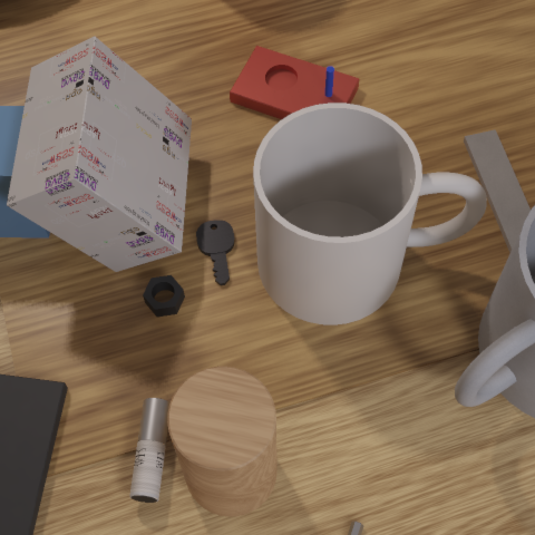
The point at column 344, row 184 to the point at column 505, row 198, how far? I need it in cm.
9.1

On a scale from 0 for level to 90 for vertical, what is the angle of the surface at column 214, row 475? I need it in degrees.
89

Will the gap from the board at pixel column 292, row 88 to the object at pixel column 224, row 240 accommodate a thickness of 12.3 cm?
no

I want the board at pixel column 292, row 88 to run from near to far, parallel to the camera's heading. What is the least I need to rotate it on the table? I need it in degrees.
64

